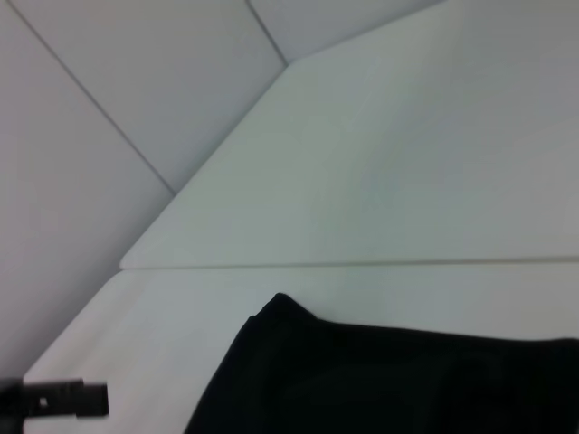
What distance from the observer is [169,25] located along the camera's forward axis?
950 mm

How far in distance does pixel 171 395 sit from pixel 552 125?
0.429 m

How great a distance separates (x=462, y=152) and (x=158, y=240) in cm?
47.3

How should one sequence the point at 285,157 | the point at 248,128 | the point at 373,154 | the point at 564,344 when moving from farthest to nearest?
the point at 248,128 > the point at 285,157 > the point at 373,154 > the point at 564,344

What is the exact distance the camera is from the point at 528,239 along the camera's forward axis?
0.412 metres

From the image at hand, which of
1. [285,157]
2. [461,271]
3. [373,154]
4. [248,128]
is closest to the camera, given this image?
[461,271]

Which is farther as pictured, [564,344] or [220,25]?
[220,25]

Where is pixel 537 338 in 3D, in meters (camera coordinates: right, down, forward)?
(0.151, 0.075, 0.345)

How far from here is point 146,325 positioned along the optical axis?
2.119 ft

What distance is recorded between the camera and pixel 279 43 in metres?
1.103

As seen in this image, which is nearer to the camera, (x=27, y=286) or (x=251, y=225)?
(x=251, y=225)

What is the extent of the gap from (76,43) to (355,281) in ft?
2.020

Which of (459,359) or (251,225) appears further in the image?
(251,225)

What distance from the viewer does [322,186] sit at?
2.165ft

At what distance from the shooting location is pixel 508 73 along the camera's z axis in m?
0.616

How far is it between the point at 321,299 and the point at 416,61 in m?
0.443

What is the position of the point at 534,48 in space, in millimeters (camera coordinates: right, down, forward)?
(271, -194, 628)

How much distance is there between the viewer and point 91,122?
0.862 meters

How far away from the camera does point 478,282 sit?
0.408 metres

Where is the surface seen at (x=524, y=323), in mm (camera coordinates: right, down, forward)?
(149, 68, 360)

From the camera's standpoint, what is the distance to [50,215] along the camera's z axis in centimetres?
82.1

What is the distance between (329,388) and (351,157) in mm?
334

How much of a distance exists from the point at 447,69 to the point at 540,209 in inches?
13.29
